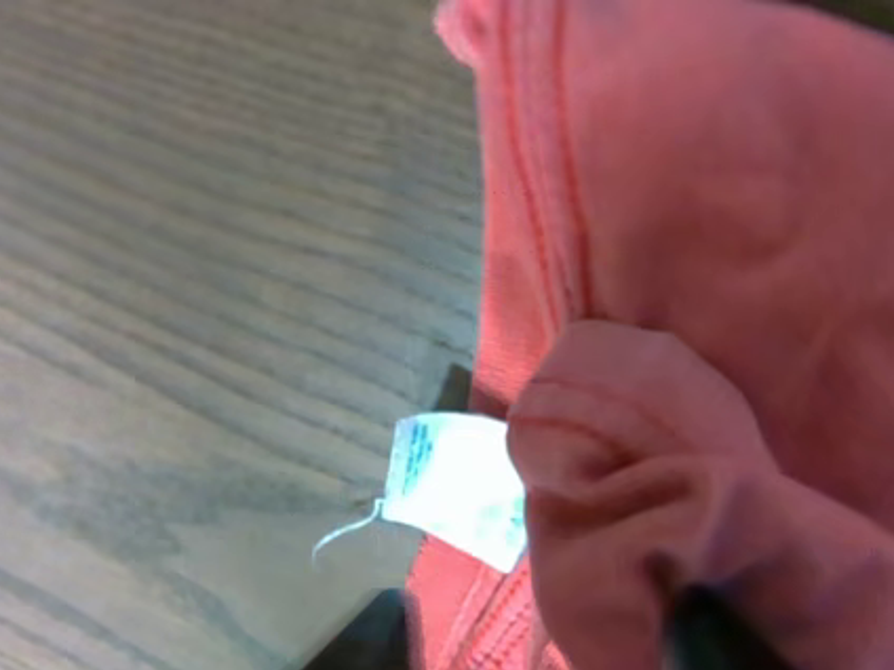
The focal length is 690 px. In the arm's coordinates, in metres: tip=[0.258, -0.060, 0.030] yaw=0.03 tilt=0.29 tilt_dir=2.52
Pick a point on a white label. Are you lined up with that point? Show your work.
White label: pixel (452, 483)
Going straight down, the gripper lands at: (538, 624)
Offset right in the image ≈ -0.025 m
Offset up in the image ≈ 0.003 m
Image right, in the arm's axes = (cos(yaw), sin(yaw)) = (cos(0.03), sin(0.03)) = (1.000, 0.030)
Image up, in the arm's axes = (-sin(yaw), cos(yaw)) = (-0.030, 1.000)
Move = offset right · image right + offset up · image up = -0.025 · (1.000, 0.030) + 0.003 · (-0.030, 1.000) = (-0.025, 0.002) m
Goal = tip + move = (0.258, -0.060) + (-0.025, 0.002) = (0.233, -0.058) m
Distance to move = √((-0.025)² + 0.002²) = 0.025 m
Lined up (within 0.02 m)? 0.025 ≥ 0.02, so no
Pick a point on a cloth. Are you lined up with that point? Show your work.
Cloth: pixel (880, 430)
Going straight down, the gripper lands at: (538, 624)
Offset right in the image ≈ 0.047 m
Offset up in the image ≈ 0.024 m
Image right, in the arm's axes = (cos(yaw), sin(yaw)) = (cos(0.03), sin(0.03)) = (1.000, 0.030)
Image up, in the arm's axes = (-sin(yaw), cos(yaw)) = (-0.030, 1.000)
Move = offset right · image right + offset up · image up = 0.047 · (1.000, 0.030) + 0.024 · (-0.030, 1.000) = (0.046, 0.025) m
Goal = tip + move = (0.258, -0.060) + (0.046, 0.025) = (0.304, -0.035) m
Distance to move = √(0.046² + 0.025²) = 0.052 m
Lined up (within 0.02 m)? 0.052 ≥ 0.02, so no
